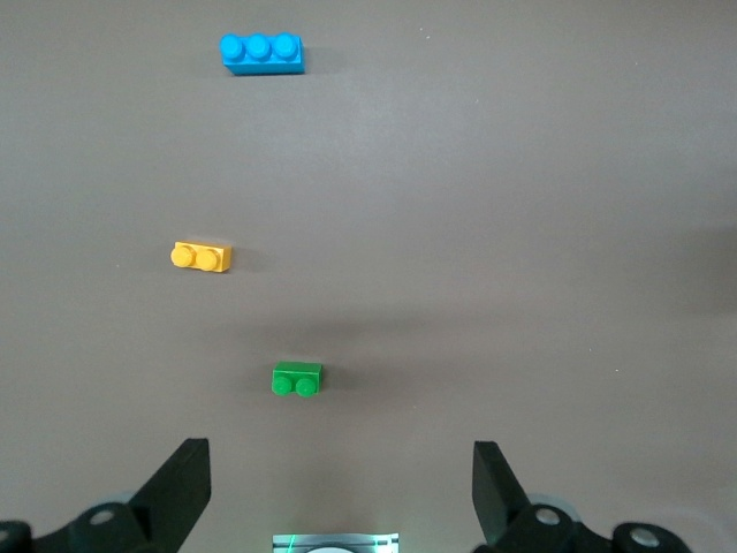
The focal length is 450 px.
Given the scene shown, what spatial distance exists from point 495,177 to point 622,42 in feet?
0.77

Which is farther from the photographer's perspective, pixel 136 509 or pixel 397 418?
pixel 397 418

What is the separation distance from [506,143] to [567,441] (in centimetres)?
45.0

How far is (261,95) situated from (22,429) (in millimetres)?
596

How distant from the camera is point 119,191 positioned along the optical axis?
0.60 metres

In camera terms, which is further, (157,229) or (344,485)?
(344,485)

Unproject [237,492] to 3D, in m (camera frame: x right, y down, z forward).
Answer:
(-0.205, 0.322, 0.677)

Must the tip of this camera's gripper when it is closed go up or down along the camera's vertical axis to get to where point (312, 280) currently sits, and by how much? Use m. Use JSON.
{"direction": "up", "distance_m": 0.064}

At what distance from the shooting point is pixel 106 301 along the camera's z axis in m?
0.62

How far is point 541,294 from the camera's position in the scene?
2.072 feet

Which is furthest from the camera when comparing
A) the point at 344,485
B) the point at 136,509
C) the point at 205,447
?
the point at 344,485

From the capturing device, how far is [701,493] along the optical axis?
692 mm

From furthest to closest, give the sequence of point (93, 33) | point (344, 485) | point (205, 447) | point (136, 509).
1. point (344, 485)
2. point (93, 33)
3. point (205, 447)
4. point (136, 509)

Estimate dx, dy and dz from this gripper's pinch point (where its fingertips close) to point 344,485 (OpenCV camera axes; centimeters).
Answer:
(-3.1, 24.9, 51.5)

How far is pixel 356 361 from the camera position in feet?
2.11

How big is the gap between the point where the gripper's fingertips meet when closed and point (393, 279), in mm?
466

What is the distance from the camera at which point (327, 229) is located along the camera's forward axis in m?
0.61

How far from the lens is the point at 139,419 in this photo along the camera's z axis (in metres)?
0.65

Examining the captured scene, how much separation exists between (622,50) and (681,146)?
0.501 feet

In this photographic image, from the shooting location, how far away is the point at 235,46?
515 mm

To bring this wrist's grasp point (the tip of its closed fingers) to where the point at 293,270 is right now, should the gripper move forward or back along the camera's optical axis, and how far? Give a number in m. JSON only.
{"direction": "forward", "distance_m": 0.455}

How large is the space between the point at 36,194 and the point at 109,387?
0.935 feet

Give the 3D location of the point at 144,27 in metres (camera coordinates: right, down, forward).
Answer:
(-0.288, -0.322, 0.560)

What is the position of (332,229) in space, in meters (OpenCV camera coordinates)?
(-0.054, -0.071, 0.611)

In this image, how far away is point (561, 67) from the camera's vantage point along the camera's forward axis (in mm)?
579

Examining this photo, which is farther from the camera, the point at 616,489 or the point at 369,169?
the point at 616,489

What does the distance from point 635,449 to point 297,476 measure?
0.52 m
